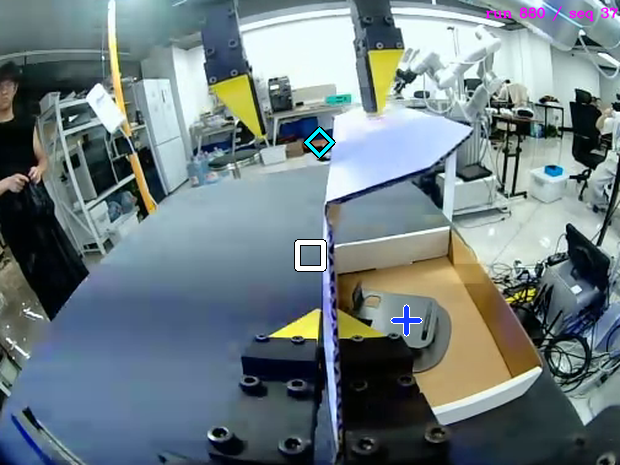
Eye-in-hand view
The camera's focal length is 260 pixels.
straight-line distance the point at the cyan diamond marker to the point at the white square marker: 4163 mm
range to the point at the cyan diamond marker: 4203 mm
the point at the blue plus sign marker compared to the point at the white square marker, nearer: the point at the blue plus sign marker
